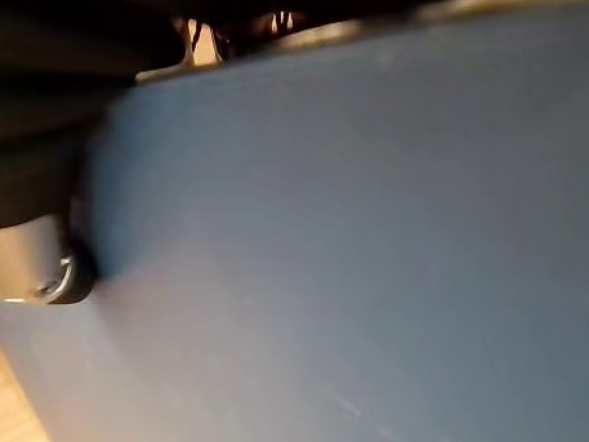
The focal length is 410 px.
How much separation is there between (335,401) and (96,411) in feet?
0.356

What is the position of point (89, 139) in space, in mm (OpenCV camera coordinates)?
(-43, -17, 82)

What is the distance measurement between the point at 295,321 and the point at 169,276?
3.3 cm

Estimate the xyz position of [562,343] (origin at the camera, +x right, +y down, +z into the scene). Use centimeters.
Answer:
(3.0, 1.4, 5.1)

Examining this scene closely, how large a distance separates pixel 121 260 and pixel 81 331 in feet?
0.148

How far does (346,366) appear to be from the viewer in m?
0.067

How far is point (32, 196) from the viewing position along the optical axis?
0.076 metres

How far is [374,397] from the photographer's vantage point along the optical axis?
0.066m

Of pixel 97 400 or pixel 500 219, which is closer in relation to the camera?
pixel 500 219

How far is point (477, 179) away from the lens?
0.164ft

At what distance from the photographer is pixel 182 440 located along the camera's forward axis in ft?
0.351

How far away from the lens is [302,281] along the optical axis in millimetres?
66

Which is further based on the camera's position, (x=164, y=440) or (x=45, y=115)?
(x=164, y=440)

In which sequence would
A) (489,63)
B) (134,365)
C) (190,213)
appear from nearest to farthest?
(489,63), (190,213), (134,365)

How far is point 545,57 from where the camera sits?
4.4 cm

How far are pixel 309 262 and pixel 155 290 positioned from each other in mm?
46

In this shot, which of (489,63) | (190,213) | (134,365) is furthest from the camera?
(134,365)

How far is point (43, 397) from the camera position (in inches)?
6.44

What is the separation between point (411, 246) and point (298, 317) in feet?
0.078

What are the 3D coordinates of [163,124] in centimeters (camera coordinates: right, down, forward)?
(-2.3, -1.7, 7.0)

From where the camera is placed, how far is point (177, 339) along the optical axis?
0.092 m

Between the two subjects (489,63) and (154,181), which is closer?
(489,63)
